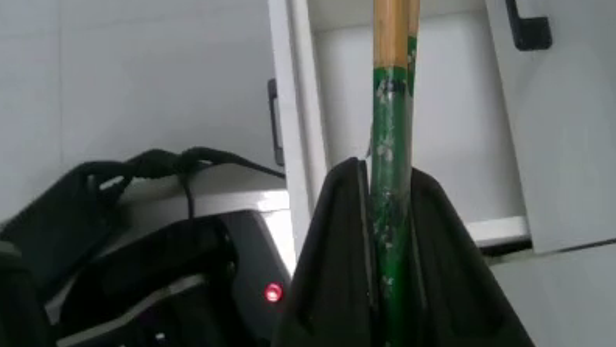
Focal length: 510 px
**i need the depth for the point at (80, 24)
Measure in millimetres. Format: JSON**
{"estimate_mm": 1130}

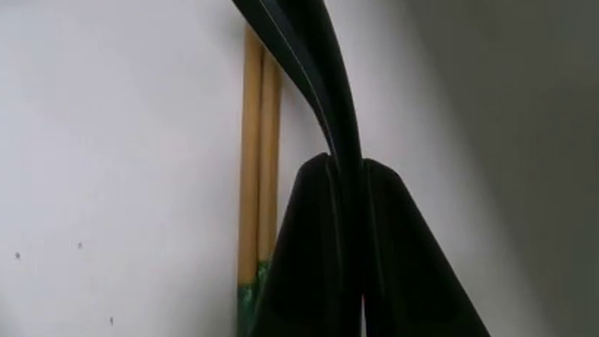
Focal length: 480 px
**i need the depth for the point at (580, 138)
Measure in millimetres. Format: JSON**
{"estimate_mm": 219}

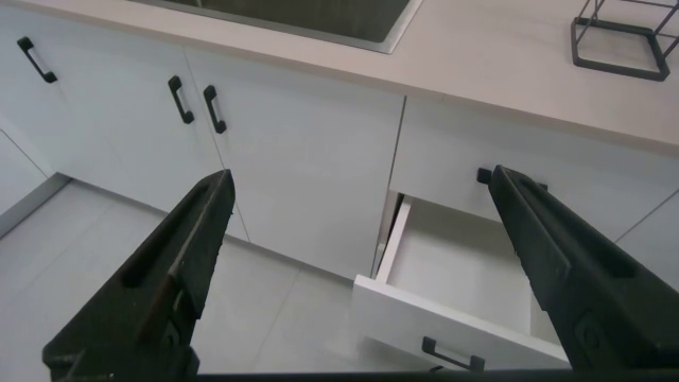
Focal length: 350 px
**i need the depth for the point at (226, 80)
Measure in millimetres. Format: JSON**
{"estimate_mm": 584}

